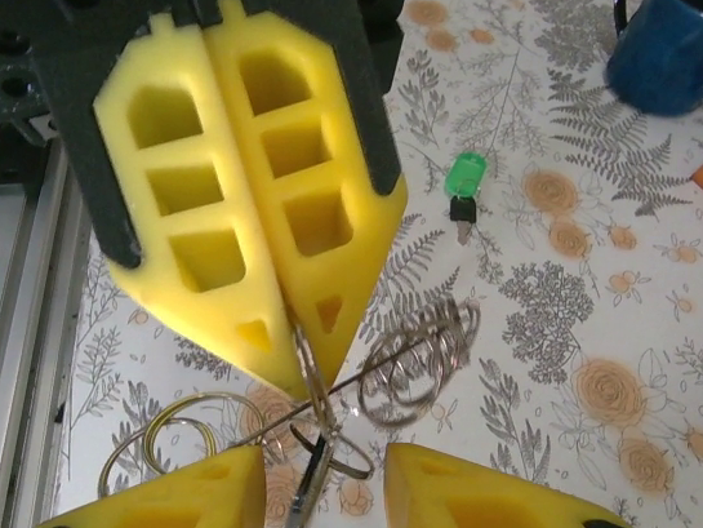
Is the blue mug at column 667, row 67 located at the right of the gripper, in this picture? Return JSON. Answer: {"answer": true}
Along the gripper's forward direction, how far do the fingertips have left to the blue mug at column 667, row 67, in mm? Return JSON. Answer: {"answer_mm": 332}
